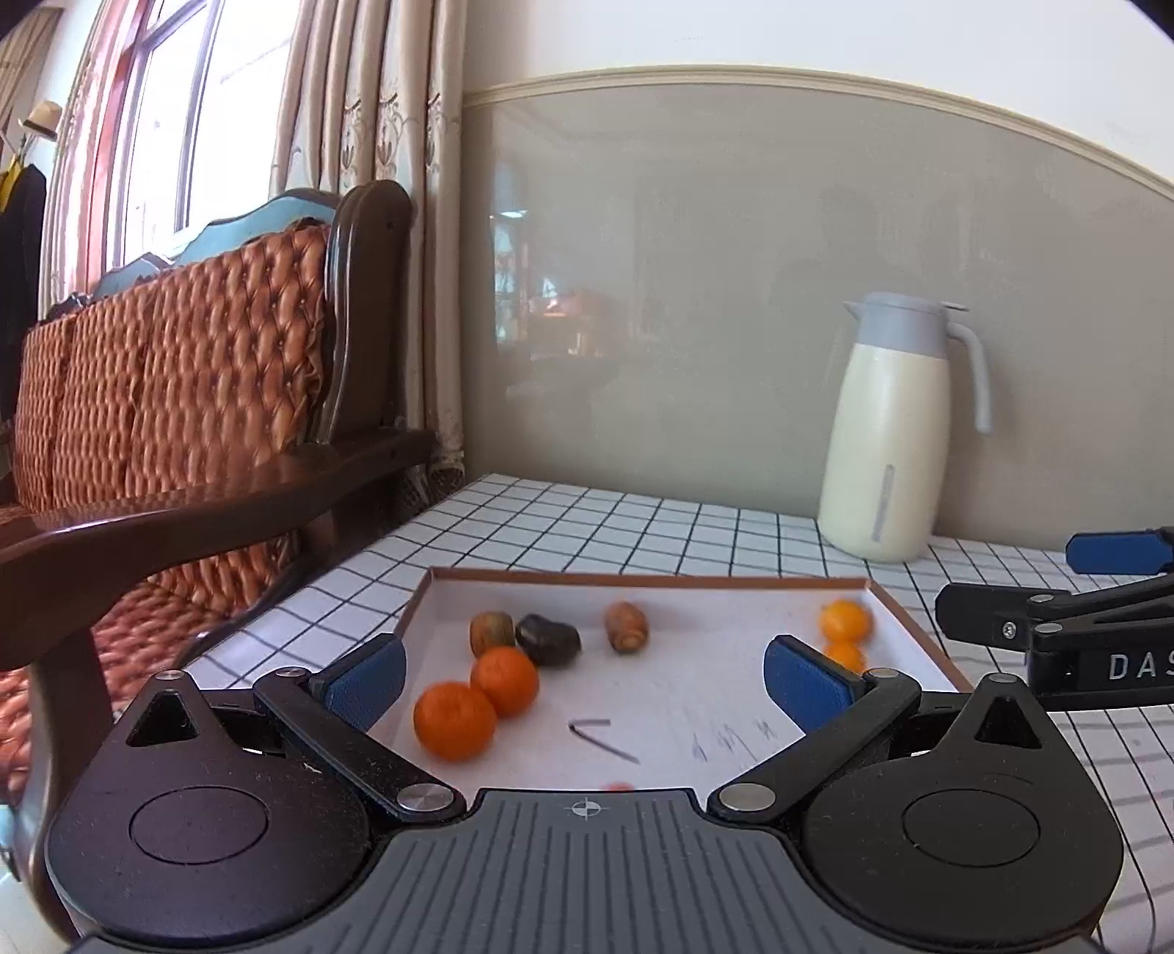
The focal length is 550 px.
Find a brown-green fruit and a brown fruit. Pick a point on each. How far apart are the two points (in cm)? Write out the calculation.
Brown-green fruit: at (490, 632), depth ≈ 34.1 cm
Brown fruit: at (626, 626), depth ≈ 36.1 cm
Difference across the image ≈ 8.8 cm
Depth difference = 36.1 − 34.1 = 2.0 cm
Straight-line distance = √(difference across the image² + depth difference²) = √(8.8² + 2.0²) = 9.0 cm
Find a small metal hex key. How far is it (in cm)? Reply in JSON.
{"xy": [608, 746], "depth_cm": 28.4}
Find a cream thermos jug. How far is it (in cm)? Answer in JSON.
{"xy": [899, 430], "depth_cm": 47.2}
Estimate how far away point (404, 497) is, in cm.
72.8
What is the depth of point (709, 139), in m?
0.56
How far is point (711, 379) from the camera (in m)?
0.66
